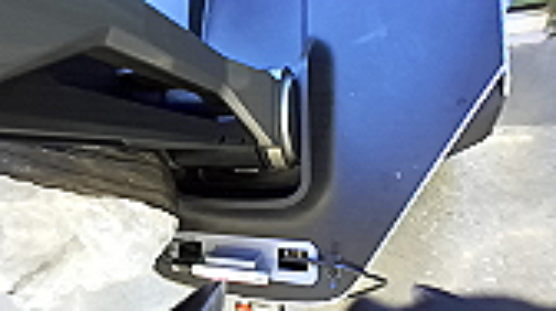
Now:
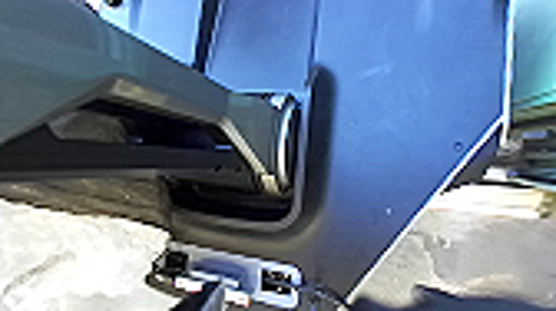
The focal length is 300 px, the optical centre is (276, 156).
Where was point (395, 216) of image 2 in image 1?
[405, 180]
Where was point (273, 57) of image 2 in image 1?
[266, 38]
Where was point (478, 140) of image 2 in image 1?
[481, 93]
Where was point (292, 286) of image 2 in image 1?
[310, 261]
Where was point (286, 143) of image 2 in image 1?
[288, 115]
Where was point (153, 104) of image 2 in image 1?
[149, 61]
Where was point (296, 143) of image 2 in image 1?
[298, 116]
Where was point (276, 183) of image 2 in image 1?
[282, 157]
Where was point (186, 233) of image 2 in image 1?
[196, 221]
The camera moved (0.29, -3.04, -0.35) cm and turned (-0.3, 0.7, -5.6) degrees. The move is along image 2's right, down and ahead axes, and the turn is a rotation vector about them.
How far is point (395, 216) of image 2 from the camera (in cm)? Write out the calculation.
Same point in image 1: (405, 180)
Lens distortion: small
With the camera's turn undone = (405, 180) rotated by (0.3, -0.7, 5.6) degrees = (398, 191)
Disparity in y = 191 − 216 = -25 px
Pixels from centre = 191 − 156 = 35 px
Depth = (focal length × move down − pixels from centre × move ahead) / disparity = (300 × (-3.04) − 35 × (-0.35)) / (-25) = (-912 − (-12.25)) / (-25) = -899.75 / (-25) = 36.0 cm
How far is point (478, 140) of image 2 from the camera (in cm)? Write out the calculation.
Same point in image 1: (481, 93)
Lens distortion: small
With the camera's turn undone = (481, 93) rotated by (0.3, -0.7, 5.6) degrees = (481, 112)
Disparity in y = 112 − 140 = -28 px
Pixels from centre = 112 − 156 = -44 px
Depth = (focal length × move down − pixels from centre × move ahead) / disparity = (300 × (-3.04) − (-44) × (-0.35)) / (-28) = (-912 − 15.4) / (-28) = -927.4 / (-28) = 33.1 cm
